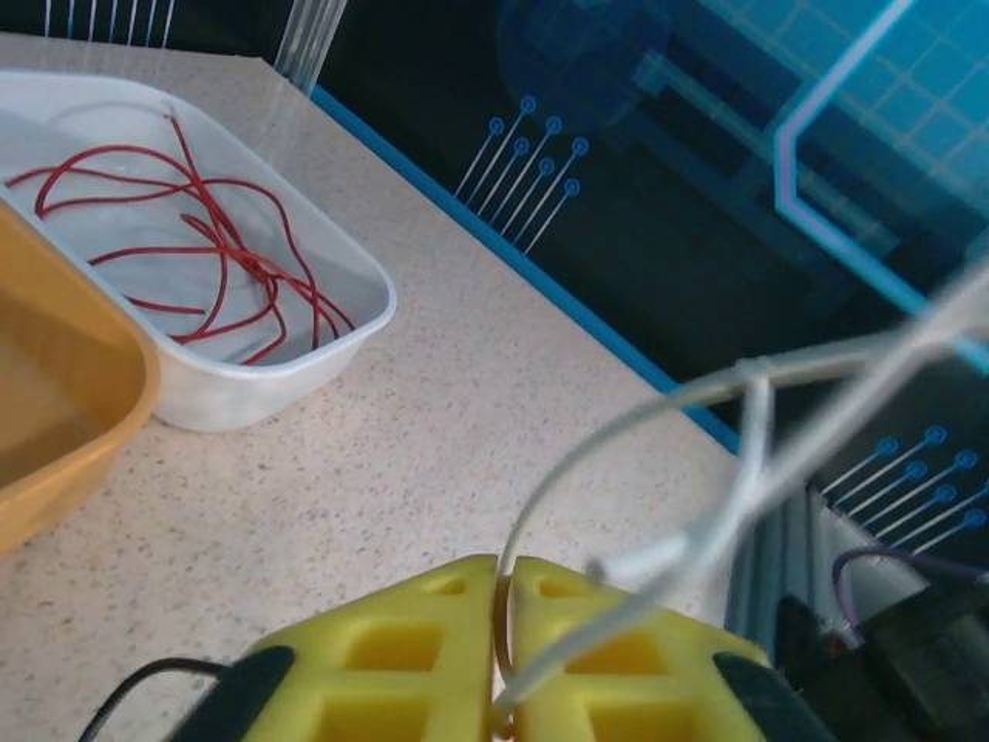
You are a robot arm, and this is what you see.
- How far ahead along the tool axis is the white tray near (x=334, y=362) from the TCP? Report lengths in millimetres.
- 233 millimetres
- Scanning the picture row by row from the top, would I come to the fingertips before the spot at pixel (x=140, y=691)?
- yes
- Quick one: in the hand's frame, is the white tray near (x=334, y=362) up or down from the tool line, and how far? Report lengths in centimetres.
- down by 7.7 centimetres
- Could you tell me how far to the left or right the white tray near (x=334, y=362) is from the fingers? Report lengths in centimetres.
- left by 9.5 centimetres
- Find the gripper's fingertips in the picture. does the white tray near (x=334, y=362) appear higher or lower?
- higher
